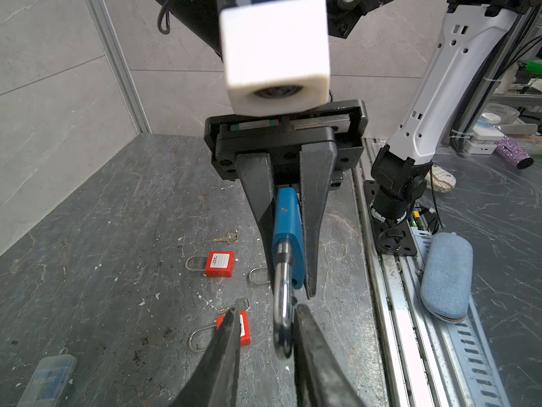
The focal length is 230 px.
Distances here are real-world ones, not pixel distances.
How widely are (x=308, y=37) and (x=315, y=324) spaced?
81 millimetres

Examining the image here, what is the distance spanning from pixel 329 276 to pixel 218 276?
19.7 centimetres

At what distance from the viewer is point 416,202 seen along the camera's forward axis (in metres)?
0.527

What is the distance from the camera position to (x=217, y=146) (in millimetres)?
136

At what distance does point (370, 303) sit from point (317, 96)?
0.382 m

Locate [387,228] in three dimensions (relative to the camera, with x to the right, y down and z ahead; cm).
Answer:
(23.4, 4.5, 46.7)

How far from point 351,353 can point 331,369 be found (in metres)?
0.325

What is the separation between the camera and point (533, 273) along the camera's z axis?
0.404m

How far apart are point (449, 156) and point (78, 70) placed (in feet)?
3.378

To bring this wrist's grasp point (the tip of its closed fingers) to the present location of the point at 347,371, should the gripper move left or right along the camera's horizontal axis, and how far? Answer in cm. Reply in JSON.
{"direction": "right", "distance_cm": 10.4}

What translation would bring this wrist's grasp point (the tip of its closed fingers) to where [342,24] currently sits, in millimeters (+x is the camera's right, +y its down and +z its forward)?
(56, -172, 69)

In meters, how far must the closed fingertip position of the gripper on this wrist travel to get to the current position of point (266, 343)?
0.282

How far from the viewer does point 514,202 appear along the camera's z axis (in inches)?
20.51

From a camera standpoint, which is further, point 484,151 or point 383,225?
point 484,151

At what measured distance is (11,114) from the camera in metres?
0.454

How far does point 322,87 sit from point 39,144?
0.710 meters

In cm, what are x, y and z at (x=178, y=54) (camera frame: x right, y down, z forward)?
(-27.6, -41.5, 65.6)

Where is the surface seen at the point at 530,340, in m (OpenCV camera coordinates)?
(0.365, 0.180, 0.337)

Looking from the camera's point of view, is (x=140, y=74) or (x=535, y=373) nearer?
(x=535, y=373)

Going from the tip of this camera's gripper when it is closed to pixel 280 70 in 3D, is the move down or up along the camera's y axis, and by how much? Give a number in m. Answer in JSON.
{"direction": "up", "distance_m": 0.080}

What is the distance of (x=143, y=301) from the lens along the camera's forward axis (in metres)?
0.383

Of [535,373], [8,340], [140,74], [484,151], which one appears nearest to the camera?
[535,373]

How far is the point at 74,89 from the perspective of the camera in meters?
0.569

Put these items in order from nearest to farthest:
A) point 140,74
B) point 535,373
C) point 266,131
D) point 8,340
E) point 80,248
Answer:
point 266,131, point 535,373, point 8,340, point 80,248, point 140,74

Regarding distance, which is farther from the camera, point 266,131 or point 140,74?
point 140,74

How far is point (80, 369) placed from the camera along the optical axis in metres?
0.320

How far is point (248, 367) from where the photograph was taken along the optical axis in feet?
1.049
